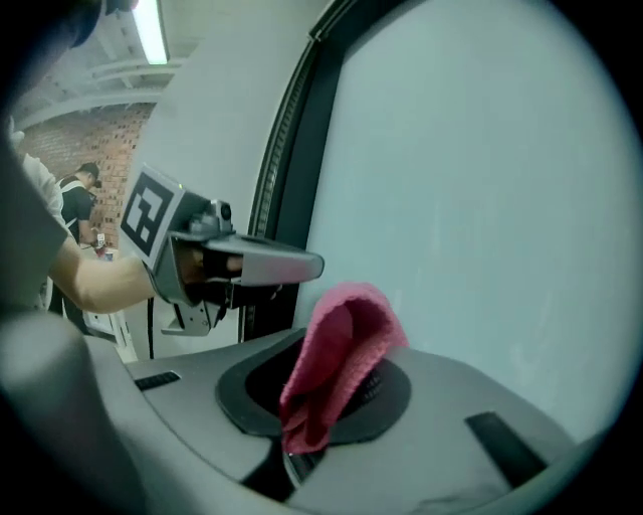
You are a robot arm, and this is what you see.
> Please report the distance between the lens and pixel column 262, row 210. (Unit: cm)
22.9 cm
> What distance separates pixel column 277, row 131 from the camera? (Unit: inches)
8.5 in
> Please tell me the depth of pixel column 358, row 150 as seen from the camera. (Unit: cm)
18.1 cm
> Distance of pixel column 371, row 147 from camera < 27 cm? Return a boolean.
True
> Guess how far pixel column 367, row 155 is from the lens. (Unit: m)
0.166 m
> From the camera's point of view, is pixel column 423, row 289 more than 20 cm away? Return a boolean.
False
